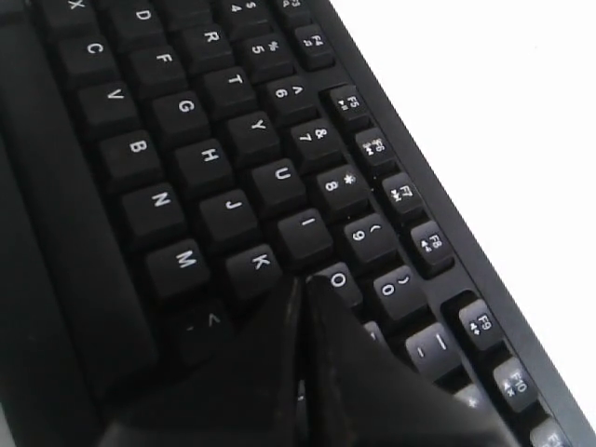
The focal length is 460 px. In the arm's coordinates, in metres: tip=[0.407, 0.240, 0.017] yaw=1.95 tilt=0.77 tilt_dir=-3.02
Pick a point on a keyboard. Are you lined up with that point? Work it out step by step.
Keyboard: at (206, 149)
Going straight down, the gripper lands at: (292, 338)
Gap right in the image ≈ -0.029 m
Gap up in the image ≈ 0.057 m
Image right, in the arm's axes = (cos(yaw), sin(yaw)) = (cos(1.95), sin(1.95)) = (-0.370, 0.929)
Image up, in the arm's axes = (-sin(yaw), cos(yaw)) = (-0.929, -0.370)
Move = gap right · image right + gap up · image up = -0.029 · (-0.370, 0.929) + 0.057 · (-0.929, -0.370) = (-0.042, -0.048) m
Goal = tip + move = (0.407, 0.240) + (-0.042, -0.048) = (0.365, 0.192) m
Length of the move = √((-0.042)² + (-0.048)²) = 0.064 m
Lined up (within 0.02 m)? 0.064 ≥ 0.02, so no
